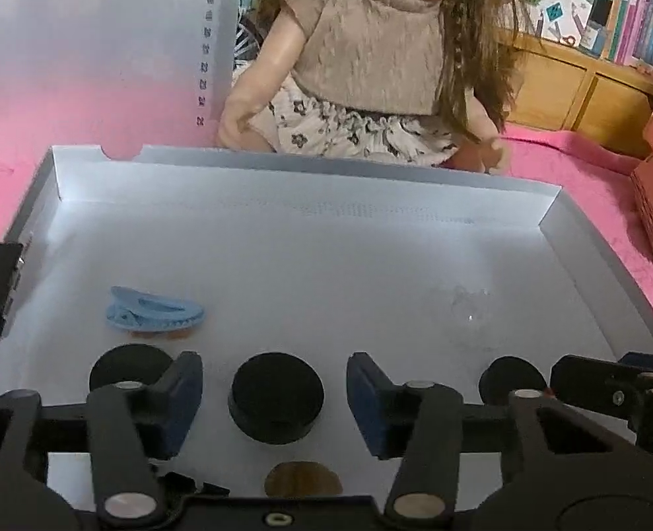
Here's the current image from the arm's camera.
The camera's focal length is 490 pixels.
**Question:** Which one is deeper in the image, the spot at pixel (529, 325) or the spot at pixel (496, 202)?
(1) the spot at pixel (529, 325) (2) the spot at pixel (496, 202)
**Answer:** 2

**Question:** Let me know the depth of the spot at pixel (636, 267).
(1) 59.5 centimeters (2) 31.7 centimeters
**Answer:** 2

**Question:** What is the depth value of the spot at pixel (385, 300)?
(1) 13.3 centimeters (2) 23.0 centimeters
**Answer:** 2

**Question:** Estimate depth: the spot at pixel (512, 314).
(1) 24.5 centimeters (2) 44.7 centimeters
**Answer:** 1

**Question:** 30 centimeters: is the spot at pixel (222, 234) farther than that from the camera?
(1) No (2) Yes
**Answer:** 1

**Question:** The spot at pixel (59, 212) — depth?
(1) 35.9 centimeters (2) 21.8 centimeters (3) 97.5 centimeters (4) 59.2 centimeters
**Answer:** 2

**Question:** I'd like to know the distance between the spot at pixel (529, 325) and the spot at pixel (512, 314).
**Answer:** 1.1 centimeters

